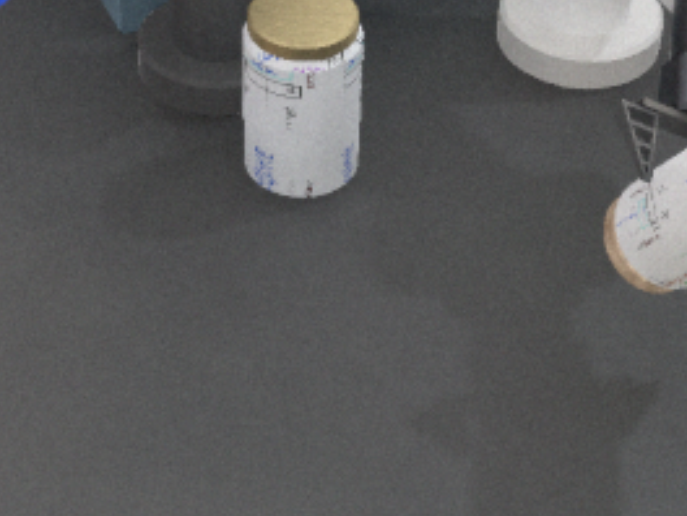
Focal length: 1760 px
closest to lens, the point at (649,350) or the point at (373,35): The point at (649,350)
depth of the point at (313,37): 4 ft
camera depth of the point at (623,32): 5 ft
